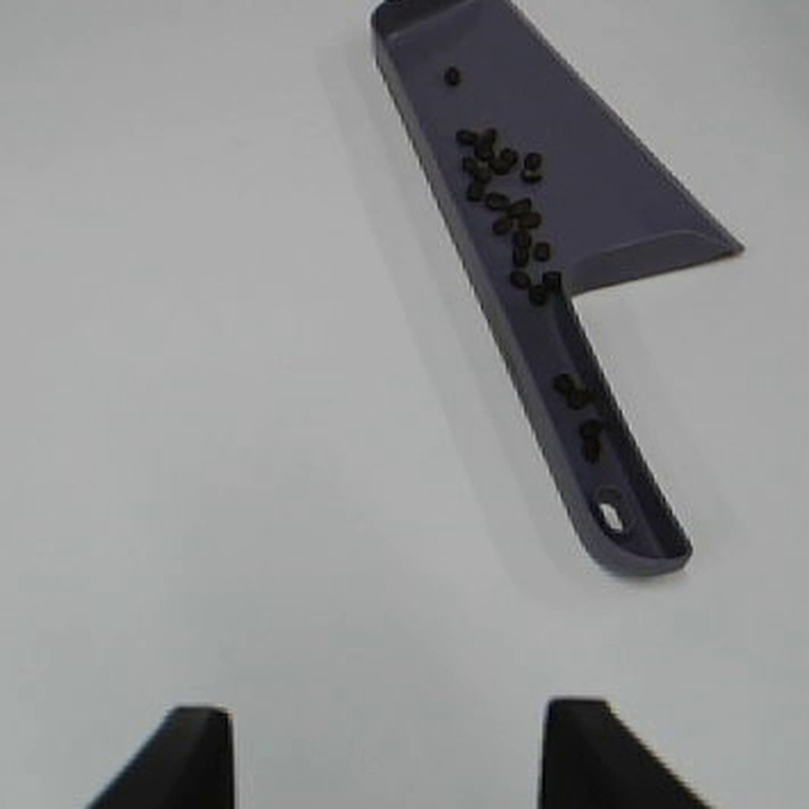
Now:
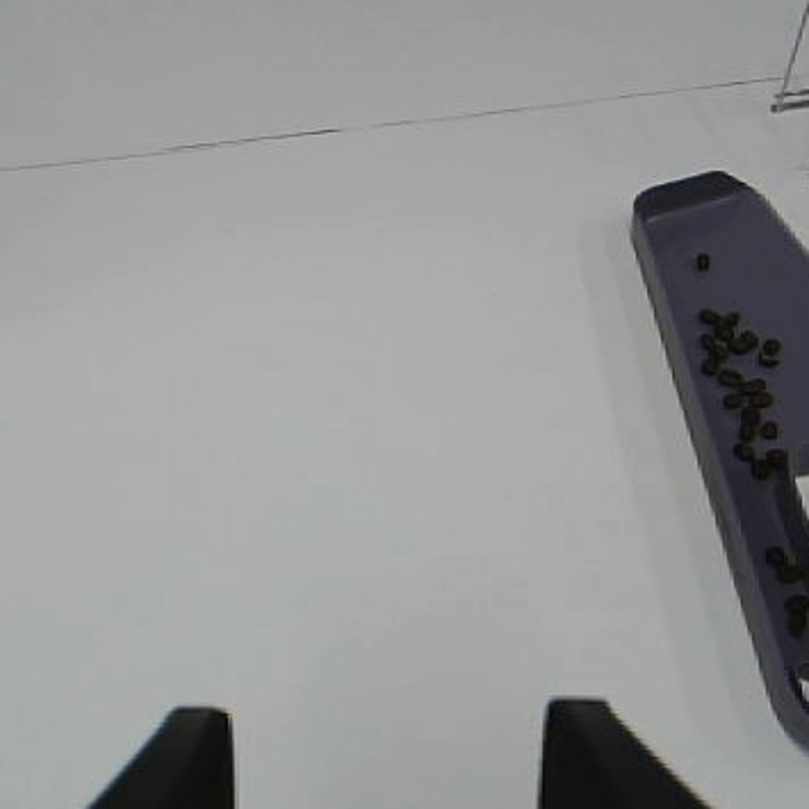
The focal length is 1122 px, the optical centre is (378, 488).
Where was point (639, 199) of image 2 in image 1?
[376, 14]
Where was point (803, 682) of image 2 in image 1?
[604, 507]
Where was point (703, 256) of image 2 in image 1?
[451, 70]
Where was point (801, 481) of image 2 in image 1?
[577, 301]
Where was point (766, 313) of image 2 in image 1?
[523, 125]
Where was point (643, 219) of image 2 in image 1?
[384, 36]
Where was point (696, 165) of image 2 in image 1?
out of view
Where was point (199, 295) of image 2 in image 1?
out of view
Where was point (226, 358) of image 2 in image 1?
out of view
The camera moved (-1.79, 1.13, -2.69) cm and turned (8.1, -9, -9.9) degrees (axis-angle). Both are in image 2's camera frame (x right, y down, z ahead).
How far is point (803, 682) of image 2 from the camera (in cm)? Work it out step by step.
In image 1: (604, 507)
Lens distortion: small
Corrected for the turn = (604, 507) rotated by (-8.1, 9, 9.9) degrees = (778, 728)
Shift in y = 728 - 682 = 46 px
Pixels from centre = 728 - 488 = 240 px
Depth = (focal length * move down - pixels from centre * move ahead) / shift = (1122 * 1.13 - 240 * (-2.69)) / 46 = (1267.86 - (-645.6)) / 46 = 1913.46 / 46 = 41.6 cm
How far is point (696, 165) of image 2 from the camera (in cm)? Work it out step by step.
In image 1: out of view, so can't triangulate
Depth: about 65.0 cm
